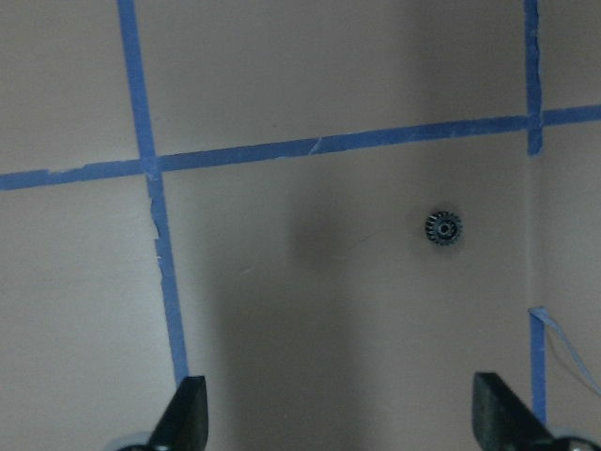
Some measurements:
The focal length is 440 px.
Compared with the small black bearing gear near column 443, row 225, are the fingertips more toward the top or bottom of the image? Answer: bottom
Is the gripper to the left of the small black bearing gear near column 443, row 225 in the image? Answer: yes
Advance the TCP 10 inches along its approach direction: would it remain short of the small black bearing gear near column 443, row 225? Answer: no
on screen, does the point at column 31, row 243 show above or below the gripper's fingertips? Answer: above
